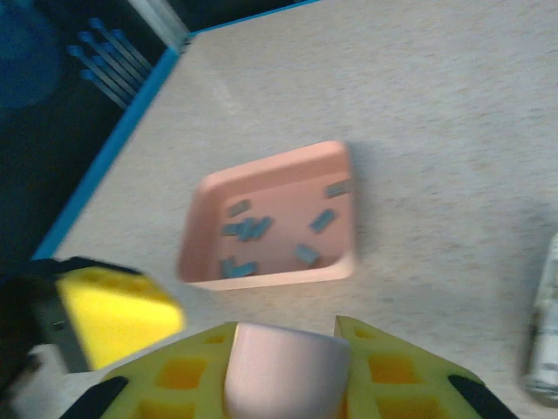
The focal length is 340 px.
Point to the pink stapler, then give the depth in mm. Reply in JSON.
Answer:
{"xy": [289, 367], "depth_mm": 53}

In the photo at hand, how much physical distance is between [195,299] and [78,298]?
0.20 metres

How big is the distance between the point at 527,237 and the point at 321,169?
186 millimetres

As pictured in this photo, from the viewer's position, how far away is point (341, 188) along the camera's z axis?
339mm

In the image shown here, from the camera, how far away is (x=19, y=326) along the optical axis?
0.17 m

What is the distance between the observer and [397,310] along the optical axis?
10.41 inches

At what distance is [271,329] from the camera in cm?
5.6

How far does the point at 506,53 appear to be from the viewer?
33.3cm

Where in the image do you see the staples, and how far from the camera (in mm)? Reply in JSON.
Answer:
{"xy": [248, 230], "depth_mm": 368}

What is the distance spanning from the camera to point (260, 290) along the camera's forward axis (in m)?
0.33

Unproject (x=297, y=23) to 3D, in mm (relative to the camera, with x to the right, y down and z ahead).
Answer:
(28, -307, 549)

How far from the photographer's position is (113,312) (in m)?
0.17

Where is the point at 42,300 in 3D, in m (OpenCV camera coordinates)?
(-0.119, 0.044, 0.169)

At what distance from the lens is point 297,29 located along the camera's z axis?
53.9 centimetres

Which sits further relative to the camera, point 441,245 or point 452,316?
point 441,245

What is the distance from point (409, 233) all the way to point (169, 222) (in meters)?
0.30

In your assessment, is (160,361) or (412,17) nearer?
(160,361)

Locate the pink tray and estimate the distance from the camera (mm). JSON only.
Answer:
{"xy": [270, 275], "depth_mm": 284}

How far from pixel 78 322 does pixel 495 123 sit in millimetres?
349

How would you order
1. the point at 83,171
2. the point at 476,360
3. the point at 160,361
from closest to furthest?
1. the point at 160,361
2. the point at 476,360
3. the point at 83,171
